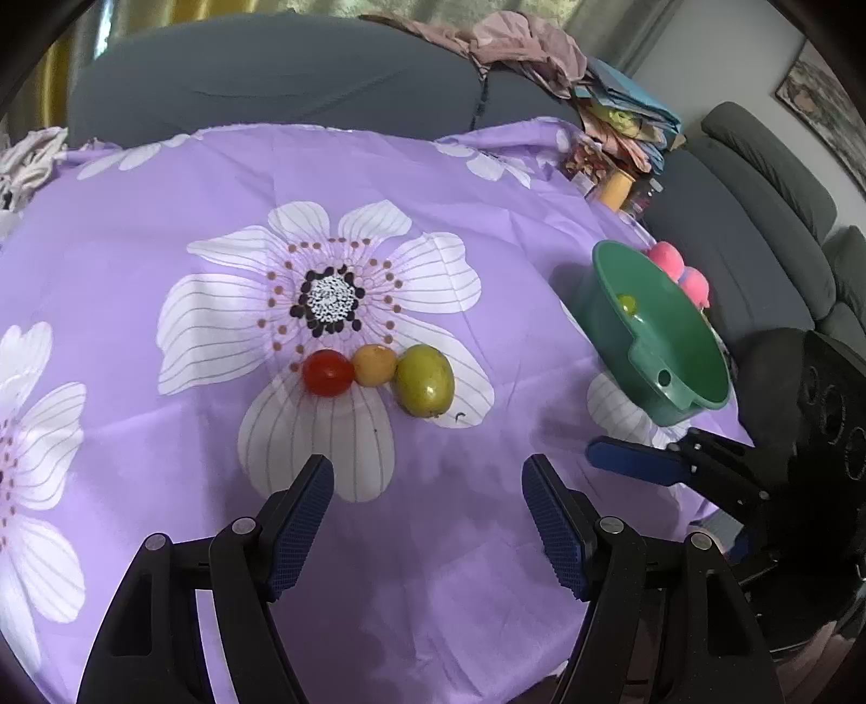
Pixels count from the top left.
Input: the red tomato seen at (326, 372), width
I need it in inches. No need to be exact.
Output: I'd estimate 1 in.
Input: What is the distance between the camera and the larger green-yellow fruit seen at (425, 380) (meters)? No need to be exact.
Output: It's 0.18 m away.
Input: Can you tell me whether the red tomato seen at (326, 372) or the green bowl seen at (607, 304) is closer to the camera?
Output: The red tomato.
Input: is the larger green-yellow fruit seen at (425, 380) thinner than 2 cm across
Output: no
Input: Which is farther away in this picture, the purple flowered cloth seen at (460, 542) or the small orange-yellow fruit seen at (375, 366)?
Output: The small orange-yellow fruit is the farther one.
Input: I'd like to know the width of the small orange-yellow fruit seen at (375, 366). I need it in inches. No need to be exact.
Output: roughly 1 in
